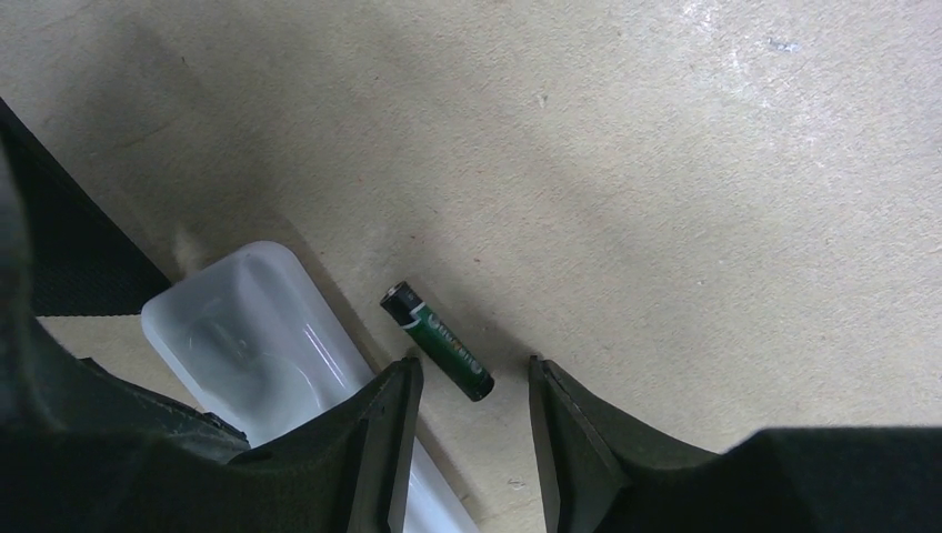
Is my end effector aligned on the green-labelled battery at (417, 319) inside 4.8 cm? Yes.
